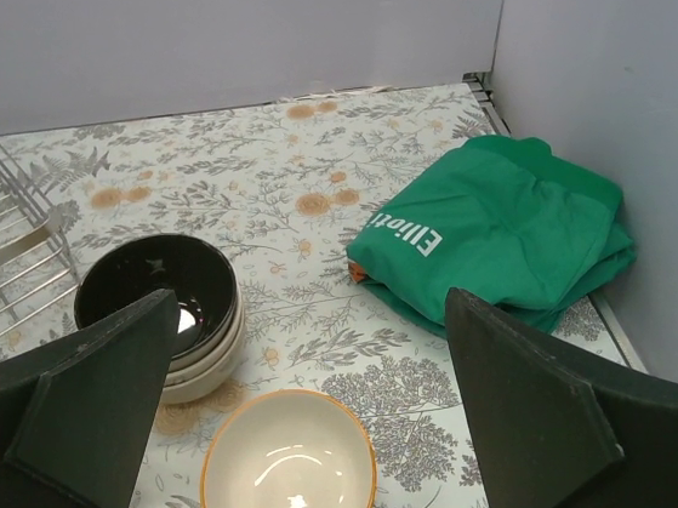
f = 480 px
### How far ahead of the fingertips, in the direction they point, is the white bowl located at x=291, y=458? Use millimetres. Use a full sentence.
The forward offset of the white bowl located at x=291, y=458 from the gripper's fingertips along the approach axis is 21 mm.

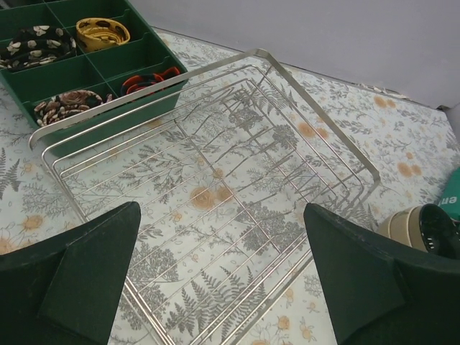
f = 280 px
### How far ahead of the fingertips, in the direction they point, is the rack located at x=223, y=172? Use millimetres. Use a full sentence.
The forward offset of the rack located at x=223, y=172 from the gripper's fingertips along the approach axis is 235 mm.

